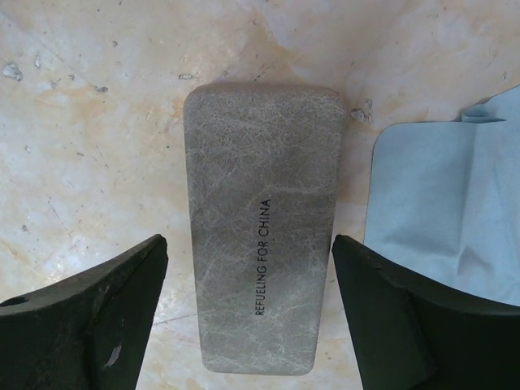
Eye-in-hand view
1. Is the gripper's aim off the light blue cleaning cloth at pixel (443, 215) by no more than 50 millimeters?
no
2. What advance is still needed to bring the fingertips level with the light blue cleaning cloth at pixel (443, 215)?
Roughly 2.5 centimeters ahead of the tips.
